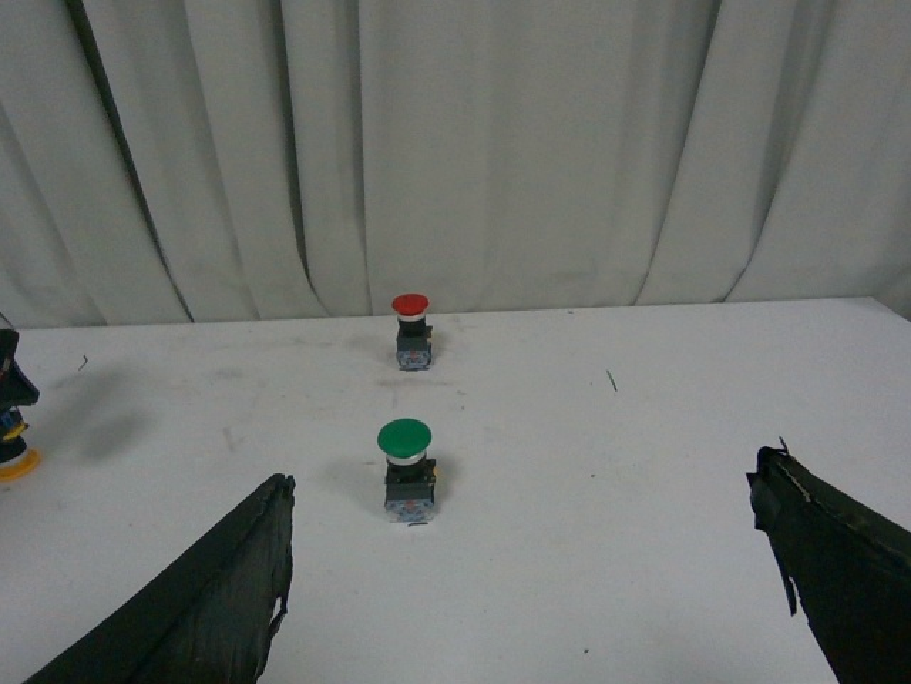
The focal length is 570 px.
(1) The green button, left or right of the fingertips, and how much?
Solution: Left 4.6 cm
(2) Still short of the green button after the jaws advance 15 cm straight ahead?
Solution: Yes
